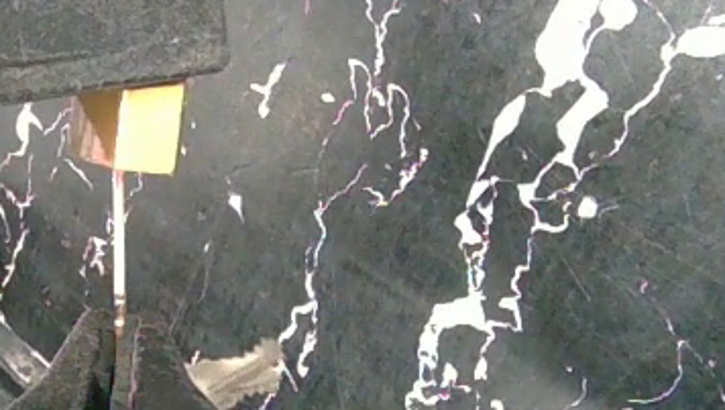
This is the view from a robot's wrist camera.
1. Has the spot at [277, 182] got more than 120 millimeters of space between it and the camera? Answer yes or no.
yes
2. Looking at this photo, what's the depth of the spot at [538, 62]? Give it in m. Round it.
0.22 meters
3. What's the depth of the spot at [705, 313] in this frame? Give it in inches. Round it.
8 inches
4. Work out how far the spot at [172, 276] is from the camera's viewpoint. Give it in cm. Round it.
27 centimeters
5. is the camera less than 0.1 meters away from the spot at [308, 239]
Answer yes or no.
no
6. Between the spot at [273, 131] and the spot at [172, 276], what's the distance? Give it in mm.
60 millimeters
